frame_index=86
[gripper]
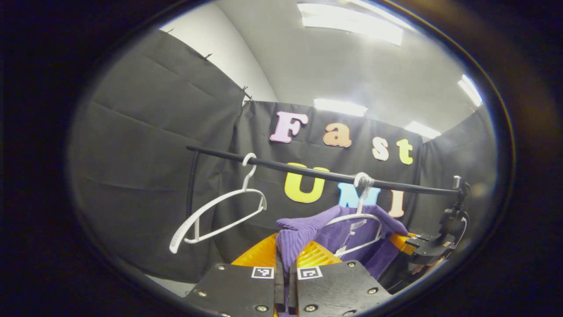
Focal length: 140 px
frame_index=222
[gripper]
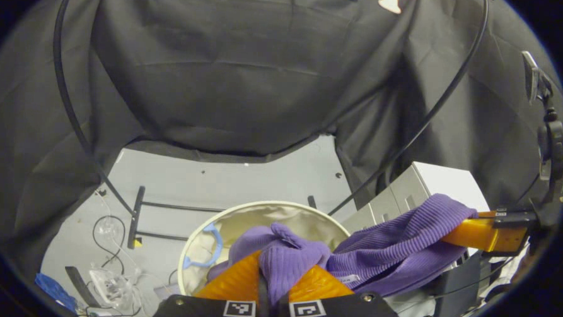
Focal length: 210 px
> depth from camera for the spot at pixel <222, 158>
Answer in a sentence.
By my estimate, the spot at pixel <222, 158> is 1.12 m from the camera.
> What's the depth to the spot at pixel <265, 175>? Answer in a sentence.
The z-distance from the camera to the spot at pixel <265, 175> is 1.17 m.
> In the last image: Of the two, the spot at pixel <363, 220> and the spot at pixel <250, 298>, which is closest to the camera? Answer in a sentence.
Of the spot at pixel <363, 220> and the spot at pixel <250, 298>, nearest the camera position is the spot at pixel <250, 298>.
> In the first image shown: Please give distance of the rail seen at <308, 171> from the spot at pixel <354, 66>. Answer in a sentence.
Measured in 3D, the distance from the rail seen at <308, 171> to the spot at pixel <354, 66> is 2.41 m.
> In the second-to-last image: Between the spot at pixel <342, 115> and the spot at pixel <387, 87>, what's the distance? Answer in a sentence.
The distance separating the spot at pixel <342, 115> and the spot at pixel <387, 87> is roughly 1.64 m.
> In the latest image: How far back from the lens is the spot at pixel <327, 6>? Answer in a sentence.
The distance between the lens and the spot at pixel <327, 6> is 0.53 m.
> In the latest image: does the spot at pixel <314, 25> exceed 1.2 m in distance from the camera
no
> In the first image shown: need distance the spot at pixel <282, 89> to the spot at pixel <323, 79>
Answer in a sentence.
The spot at pixel <282, 89> and the spot at pixel <323, 79> sit about 0.97 m from each other.
